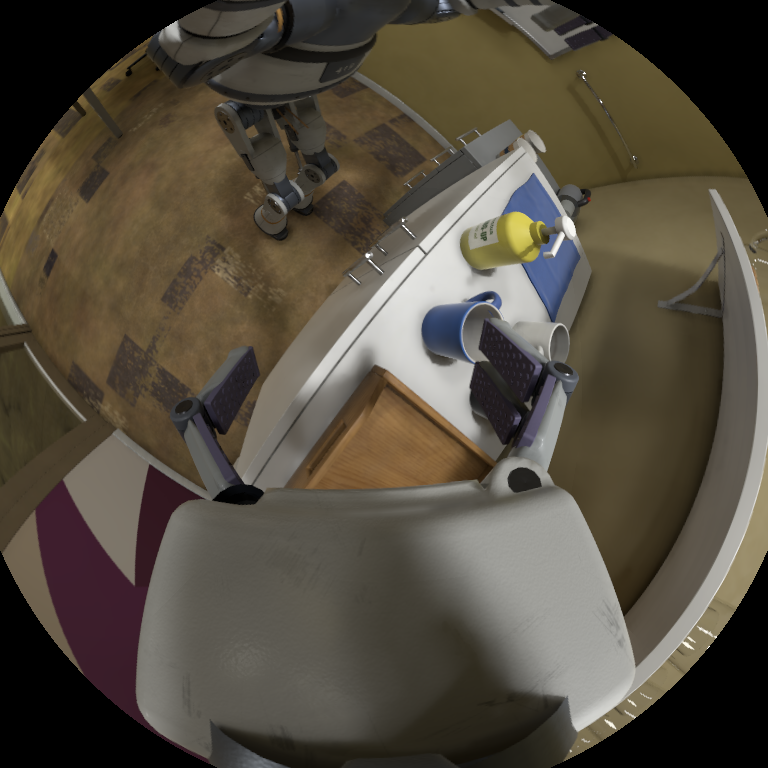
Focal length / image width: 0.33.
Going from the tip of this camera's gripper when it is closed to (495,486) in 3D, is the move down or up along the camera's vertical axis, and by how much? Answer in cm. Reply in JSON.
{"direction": "down", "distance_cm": 3.4}

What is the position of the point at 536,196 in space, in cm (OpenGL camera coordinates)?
(34.6, 42.5, -38.5)

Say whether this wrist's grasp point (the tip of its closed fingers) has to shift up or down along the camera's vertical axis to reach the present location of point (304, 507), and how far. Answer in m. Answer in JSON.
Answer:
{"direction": "down", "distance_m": 0.037}

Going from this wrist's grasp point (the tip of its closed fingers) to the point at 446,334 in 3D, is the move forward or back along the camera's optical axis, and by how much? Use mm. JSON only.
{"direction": "forward", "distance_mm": 167}

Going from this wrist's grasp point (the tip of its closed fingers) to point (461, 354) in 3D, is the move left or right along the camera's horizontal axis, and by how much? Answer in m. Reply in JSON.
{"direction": "right", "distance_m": 0.100}

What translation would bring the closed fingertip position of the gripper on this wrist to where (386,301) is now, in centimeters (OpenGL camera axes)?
(1.2, 9.9, -20.6)

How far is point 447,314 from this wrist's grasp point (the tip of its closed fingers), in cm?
20.4

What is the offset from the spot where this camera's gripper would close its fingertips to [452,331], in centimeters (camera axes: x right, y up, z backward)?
(8.9, 4.7, -15.4)

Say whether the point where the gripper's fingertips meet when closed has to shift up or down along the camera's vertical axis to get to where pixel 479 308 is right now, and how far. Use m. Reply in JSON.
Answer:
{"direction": "up", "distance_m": 0.085}

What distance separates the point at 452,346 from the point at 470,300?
0.103 meters

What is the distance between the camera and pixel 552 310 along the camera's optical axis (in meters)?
0.465

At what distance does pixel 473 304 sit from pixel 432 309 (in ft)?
0.273

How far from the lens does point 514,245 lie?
261 millimetres

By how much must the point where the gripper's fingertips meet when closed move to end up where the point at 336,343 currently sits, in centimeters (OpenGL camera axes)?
(-5.2, 3.8, -19.0)

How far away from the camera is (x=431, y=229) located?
338mm

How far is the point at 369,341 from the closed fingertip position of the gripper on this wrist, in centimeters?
20.8

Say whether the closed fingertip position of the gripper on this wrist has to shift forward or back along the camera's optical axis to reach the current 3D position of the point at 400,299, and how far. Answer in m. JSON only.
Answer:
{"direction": "forward", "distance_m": 0.206}

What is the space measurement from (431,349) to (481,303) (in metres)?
0.106

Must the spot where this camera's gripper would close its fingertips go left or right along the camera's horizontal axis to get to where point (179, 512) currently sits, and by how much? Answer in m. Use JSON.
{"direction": "left", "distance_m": 0.028}

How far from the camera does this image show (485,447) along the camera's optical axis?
473mm
